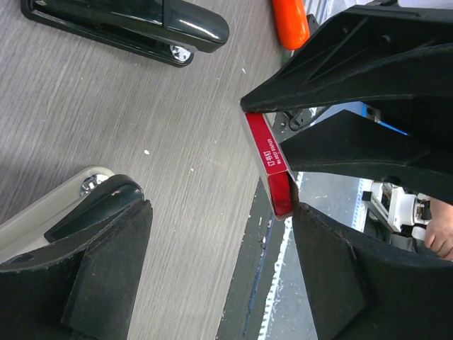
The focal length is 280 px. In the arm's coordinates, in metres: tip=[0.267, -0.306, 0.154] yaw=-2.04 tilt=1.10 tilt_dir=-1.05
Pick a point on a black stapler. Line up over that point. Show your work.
Black stapler: at (164, 31)
Going straight down, the gripper lands at: (106, 188)
Offset right in the picture ~ 0.024 m
Offset up in the picture ~ 0.128 m
Picture right, in the arm's axes = (cos(yaw), sin(yaw)) = (cos(-2.04), sin(-2.04)) = (-0.452, -0.892)
Picture up, in the arm's axes = (-sin(yaw), cos(yaw)) = (0.892, -0.452)
Move = offset right * picture right + offset up * picture up = 0.024 * (-0.452, -0.892) + 0.128 * (0.892, -0.452) = (0.103, -0.079) m
New position = tip + move = (0.267, -0.306) + (0.103, -0.079) = (0.370, -0.385) m
Distance to move = sqrt(0.103**2 + (-0.079)**2) = 0.130 m
Lined up already (within 0.02 m)? 0.130 >= 0.02, so no
